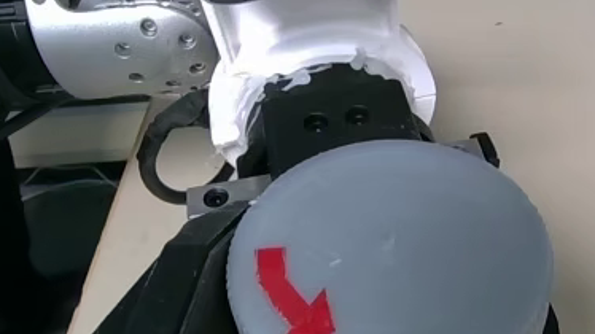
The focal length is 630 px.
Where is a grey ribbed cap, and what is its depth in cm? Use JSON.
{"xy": [392, 285], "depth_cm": 9.3}
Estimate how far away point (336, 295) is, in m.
0.092
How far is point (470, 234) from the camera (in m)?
0.099
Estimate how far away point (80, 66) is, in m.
0.198
